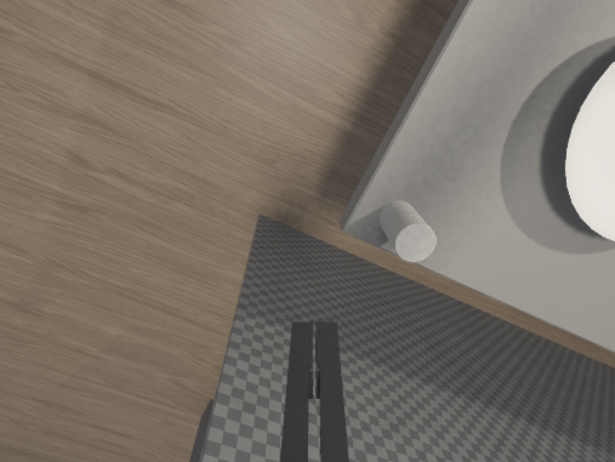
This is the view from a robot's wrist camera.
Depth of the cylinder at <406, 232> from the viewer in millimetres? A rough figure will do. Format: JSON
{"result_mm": 291}
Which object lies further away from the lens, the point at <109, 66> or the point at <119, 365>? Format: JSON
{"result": "point at <119, 365>"}
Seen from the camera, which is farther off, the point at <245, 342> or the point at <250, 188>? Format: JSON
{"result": "point at <250, 188>"}
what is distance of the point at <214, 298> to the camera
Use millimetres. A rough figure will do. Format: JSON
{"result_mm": 1381}
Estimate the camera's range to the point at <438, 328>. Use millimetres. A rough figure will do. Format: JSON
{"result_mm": 1118}
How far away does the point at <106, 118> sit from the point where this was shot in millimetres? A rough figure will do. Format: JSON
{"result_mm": 1147}
